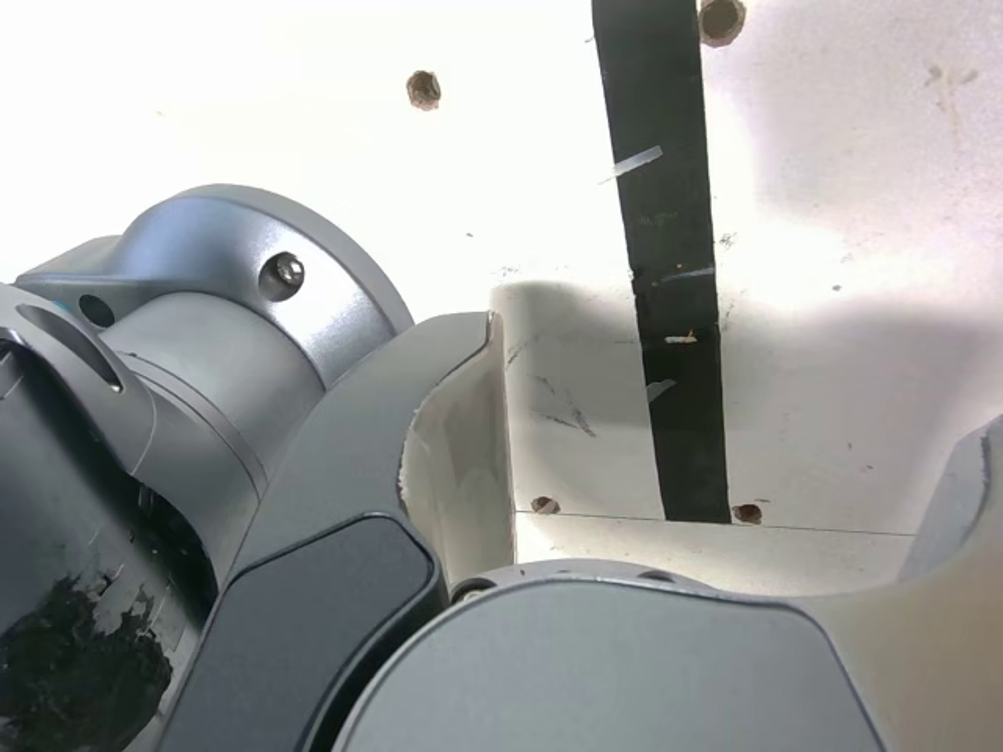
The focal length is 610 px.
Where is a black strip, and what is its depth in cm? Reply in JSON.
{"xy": [646, 38], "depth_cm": 12.3}
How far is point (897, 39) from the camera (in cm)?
11.2
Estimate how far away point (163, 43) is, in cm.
15.3
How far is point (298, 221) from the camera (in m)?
0.166
